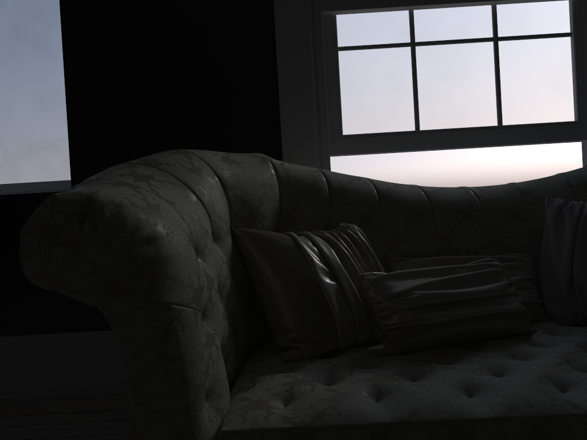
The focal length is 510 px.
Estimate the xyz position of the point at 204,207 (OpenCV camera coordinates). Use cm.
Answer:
(-26, -7, 149)

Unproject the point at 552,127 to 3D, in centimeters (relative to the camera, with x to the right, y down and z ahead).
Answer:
(133, -53, 261)

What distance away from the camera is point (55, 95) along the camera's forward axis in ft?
9.96

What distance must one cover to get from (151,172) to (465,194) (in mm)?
1290

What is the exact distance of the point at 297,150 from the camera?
2545 mm

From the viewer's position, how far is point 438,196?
207cm

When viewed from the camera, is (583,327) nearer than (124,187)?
No

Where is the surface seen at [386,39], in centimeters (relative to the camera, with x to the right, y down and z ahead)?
(48, -99, 264)

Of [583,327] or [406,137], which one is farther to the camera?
[406,137]

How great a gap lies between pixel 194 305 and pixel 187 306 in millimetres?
27

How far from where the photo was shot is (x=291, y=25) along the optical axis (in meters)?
2.54

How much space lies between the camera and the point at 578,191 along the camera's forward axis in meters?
2.03

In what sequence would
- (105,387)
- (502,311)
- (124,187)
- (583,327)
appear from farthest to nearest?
1. (105,387)
2. (583,327)
3. (502,311)
4. (124,187)

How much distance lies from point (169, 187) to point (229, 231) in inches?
11.6

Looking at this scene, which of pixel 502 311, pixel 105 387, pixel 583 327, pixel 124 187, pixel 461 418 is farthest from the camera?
pixel 105 387

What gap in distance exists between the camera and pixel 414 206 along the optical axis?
202 centimetres

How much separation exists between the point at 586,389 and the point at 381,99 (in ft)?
6.05

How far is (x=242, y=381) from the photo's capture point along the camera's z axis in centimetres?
136

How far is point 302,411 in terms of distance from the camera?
1.11m

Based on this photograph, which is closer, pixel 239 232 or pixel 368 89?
pixel 239 232

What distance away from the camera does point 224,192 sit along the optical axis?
1.69 metres

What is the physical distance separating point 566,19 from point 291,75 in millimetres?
1456

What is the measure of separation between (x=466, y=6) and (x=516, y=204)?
1.18 metres
